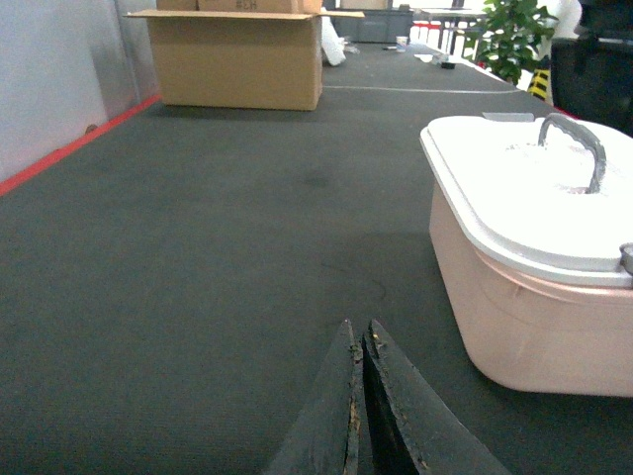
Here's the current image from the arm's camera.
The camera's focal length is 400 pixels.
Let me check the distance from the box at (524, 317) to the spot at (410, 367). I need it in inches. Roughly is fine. Looks like 9 inches.
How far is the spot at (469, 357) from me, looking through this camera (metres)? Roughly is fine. It's roughly 0.37 metres from the lens.
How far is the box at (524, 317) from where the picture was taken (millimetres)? About 286 millimetres from the camera.
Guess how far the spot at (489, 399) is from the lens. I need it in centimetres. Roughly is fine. Maybe 35 centimetres.
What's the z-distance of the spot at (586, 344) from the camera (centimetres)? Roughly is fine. Roughly 29 centimetres from the viewpoint.
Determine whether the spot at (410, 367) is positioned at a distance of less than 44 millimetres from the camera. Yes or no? no
